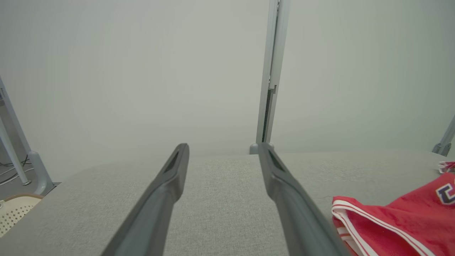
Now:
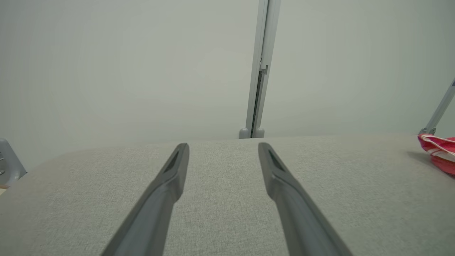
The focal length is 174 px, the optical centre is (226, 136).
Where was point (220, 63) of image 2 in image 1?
[232, 84]
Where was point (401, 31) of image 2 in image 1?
[406, 50]
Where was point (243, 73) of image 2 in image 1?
[253, 93]
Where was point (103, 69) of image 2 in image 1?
[128, 91]
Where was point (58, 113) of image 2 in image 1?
[85, 129]
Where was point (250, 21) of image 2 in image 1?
[259, 47]
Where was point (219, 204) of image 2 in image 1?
[231, 214]
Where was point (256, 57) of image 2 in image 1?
[265, 78]
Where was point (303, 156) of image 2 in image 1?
[309, 171]
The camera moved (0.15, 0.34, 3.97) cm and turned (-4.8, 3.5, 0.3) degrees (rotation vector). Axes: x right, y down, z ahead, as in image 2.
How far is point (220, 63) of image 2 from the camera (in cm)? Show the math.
In image 1: (232, 84)
Lens distortion: small
With the camera's turn undone = (232, 84) rotated by (4.8, -3.5, -0.3) degrees = (221, 68)
Disparity in y = 68 - 63 = 5 px, too small to triangulate
Estimated depth: about 62.7 cm
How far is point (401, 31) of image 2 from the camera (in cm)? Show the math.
In image 1: (406, 50)
Lens distortion: too large to triangulate
Estimated depth: about 64.8 cm
